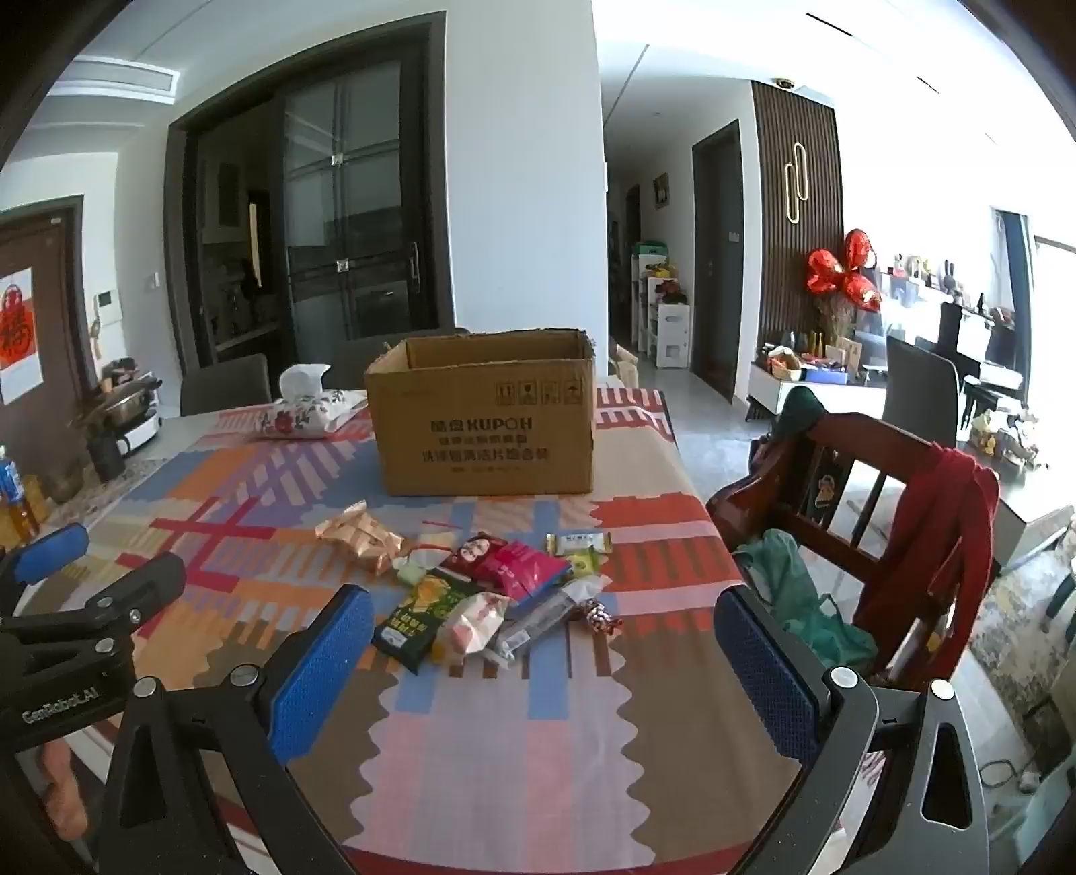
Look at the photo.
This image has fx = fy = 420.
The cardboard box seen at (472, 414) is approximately 8.9 inches in width.
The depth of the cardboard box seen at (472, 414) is 15.6 inches.
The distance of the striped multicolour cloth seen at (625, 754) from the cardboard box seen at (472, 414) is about 12.5 inches.
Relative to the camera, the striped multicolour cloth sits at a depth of 7.6 inches.
